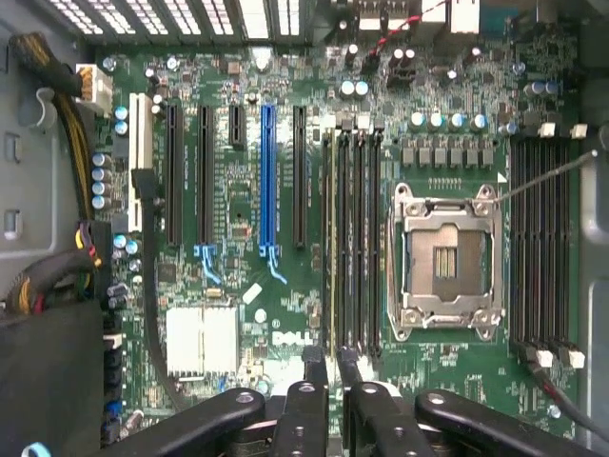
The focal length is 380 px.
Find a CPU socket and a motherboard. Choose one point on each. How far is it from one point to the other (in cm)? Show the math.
CPU socket: pixel (444, 271), depth ≈ 24.5 cm
Motherboard: pixel (335, 178), depth ≈ 24.1 cm
Offset in the image plane ≈ 9.4 cm
Depth offset = 24.5 − 24.1 = 0.4 cm
Straight-line distance = √(offset in the image plane² + depth offset²) = √(9.4² + 0.4²) = 9.4 cm
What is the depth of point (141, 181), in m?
0.223
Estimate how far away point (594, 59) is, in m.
0.236
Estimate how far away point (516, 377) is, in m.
0.247
